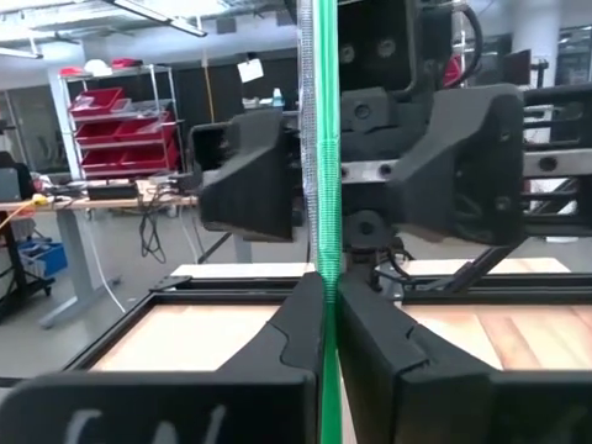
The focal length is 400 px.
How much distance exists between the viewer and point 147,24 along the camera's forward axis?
4817mm

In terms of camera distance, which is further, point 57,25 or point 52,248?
point 57,25

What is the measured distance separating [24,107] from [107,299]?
3.285 metres

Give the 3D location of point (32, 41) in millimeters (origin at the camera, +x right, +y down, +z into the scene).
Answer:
(-3141, -2154, 4725)

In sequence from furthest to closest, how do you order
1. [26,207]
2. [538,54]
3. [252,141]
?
[538,54]
[26,207]
[252,141]

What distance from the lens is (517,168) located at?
0.449 ft

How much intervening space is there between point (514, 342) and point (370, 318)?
0.521 m

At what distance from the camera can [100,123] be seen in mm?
4440

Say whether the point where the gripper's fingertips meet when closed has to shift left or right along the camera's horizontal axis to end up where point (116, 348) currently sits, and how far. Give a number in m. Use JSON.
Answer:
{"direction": "left", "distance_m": 0.270}

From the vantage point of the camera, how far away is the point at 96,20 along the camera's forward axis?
4718 millimetres

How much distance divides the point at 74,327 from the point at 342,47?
2.782m

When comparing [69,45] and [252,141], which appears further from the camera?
[69,45]

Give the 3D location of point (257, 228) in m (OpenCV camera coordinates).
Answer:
(-0.014, 0.002, 0.140)

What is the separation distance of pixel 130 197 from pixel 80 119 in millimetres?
2878

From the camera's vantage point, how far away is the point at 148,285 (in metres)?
2.970

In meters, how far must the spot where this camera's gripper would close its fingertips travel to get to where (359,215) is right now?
0.075

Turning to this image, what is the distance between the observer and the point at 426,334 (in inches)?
2.77

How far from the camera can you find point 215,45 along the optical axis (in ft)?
15.814

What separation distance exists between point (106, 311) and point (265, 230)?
2.839 m

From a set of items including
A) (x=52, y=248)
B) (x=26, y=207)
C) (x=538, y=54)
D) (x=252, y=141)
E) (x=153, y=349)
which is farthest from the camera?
(x=538, y=54)

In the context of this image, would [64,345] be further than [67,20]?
No

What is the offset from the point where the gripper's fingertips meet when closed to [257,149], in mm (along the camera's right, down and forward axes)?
(-25, -48, 47)

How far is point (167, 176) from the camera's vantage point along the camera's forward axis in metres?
2.242

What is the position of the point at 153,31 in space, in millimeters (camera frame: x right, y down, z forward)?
(-1731, -2312, 4834)

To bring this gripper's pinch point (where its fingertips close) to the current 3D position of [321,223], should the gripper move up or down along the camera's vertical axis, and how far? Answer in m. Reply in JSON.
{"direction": "up", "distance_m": 0.020}

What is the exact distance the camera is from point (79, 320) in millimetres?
2548

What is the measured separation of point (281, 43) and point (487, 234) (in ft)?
16.844
